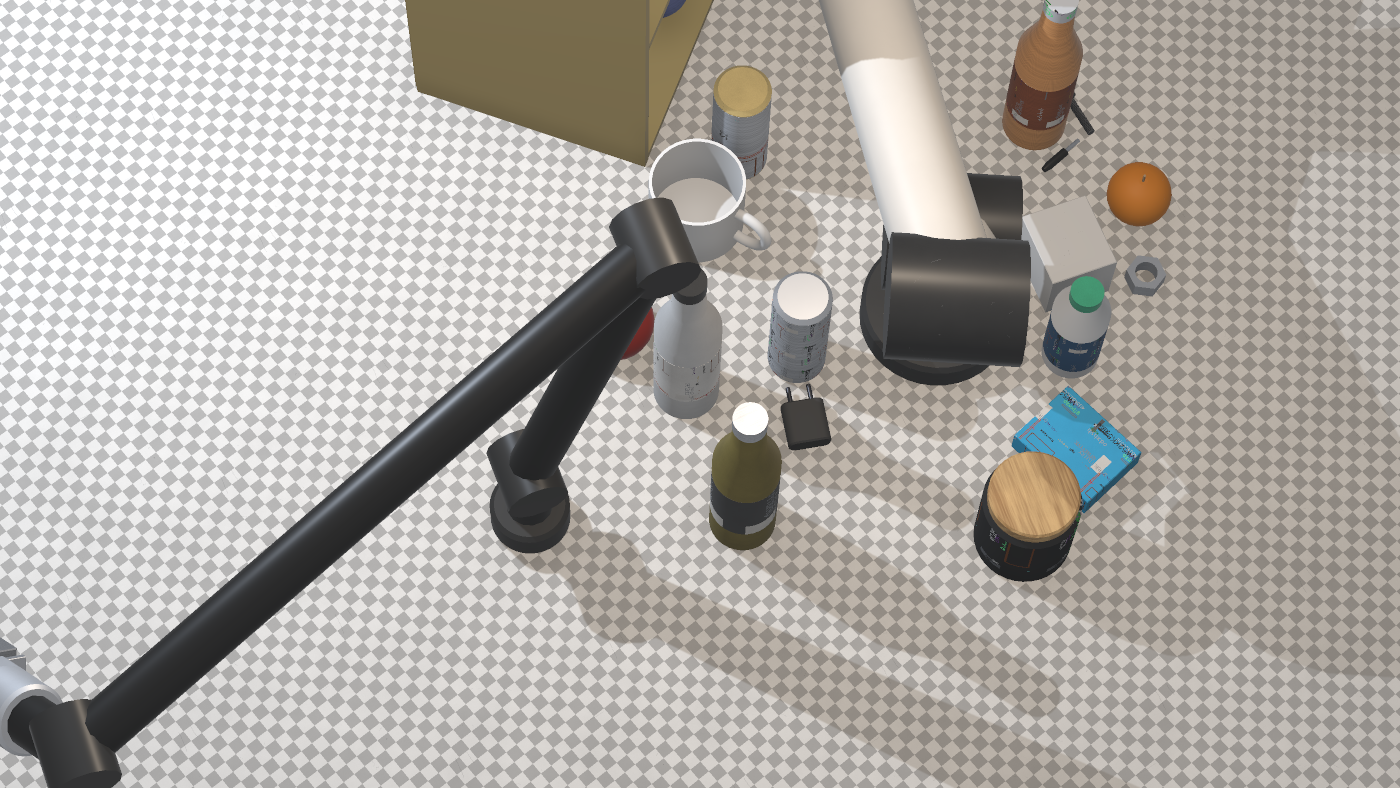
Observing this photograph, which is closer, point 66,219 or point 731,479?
point 731,479

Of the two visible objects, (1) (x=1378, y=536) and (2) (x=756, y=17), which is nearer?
(1) (x=1378, y=536)

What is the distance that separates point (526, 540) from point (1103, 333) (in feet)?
1.796

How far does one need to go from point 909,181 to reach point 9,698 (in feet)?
2.830

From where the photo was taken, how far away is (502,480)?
2.896m

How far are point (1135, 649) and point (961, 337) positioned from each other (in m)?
0.377

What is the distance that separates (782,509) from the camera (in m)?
3.020

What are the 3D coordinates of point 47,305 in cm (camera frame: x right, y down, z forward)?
(-59.9, -8.1, 308.8)

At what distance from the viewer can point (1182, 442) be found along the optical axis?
3.053 m

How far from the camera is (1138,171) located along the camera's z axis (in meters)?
3.102

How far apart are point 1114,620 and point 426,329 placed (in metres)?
0.679

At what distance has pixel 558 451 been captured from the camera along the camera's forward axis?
2840mm

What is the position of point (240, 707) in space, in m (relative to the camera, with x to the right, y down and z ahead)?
(-0.402, 0.274, 2.938)

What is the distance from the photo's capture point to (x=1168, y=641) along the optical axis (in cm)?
297.7

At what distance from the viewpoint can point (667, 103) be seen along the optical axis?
10.406ft

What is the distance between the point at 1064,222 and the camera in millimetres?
3069

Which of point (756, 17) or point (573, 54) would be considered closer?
point (573, 54)
